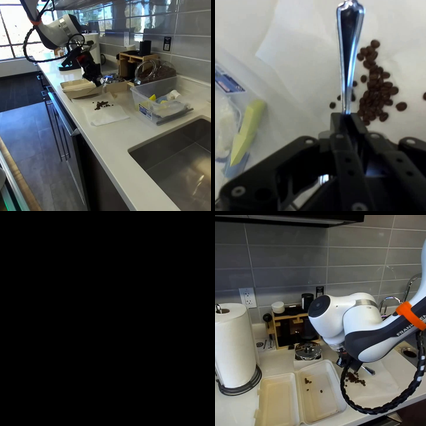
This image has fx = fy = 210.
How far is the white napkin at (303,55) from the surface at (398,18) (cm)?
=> About 12.6 cm
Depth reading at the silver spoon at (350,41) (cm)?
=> About 14.6 cm
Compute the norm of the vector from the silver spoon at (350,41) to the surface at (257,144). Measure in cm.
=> About 31.5 cm
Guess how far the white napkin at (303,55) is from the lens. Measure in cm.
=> About 29.8 cm
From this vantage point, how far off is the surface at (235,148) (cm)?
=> About 36.7 cm
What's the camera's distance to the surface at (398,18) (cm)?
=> About 23.0 cm
